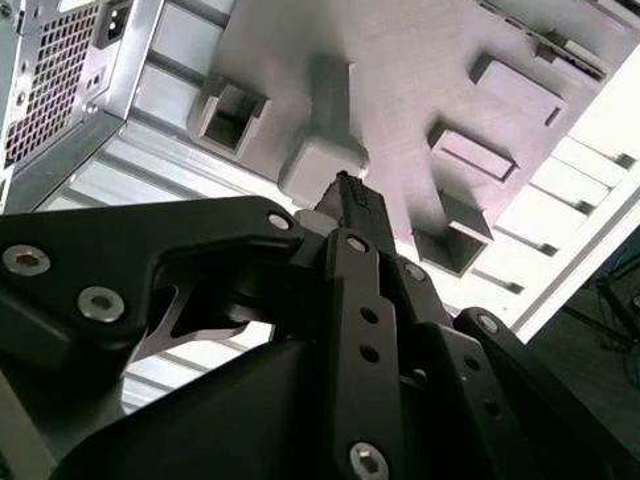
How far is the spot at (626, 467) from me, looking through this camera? 3.5 inches
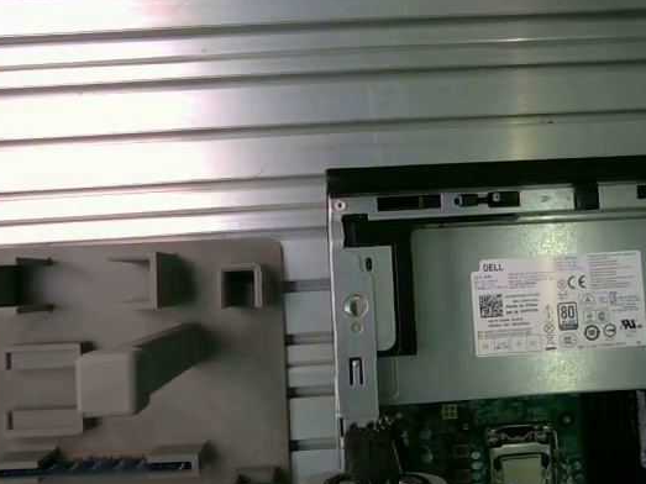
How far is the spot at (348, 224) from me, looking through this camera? 8.0 inches
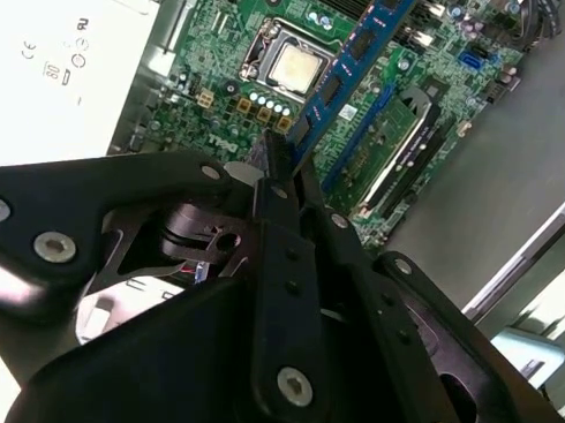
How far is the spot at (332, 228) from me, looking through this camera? 5.0 inches
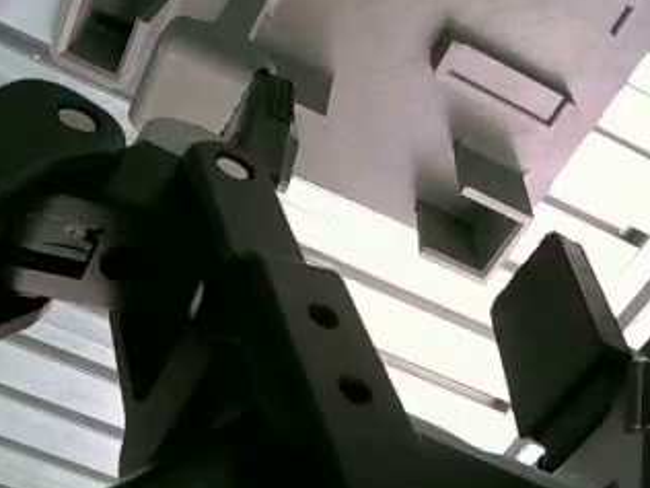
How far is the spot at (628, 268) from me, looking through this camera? 15.2 inches
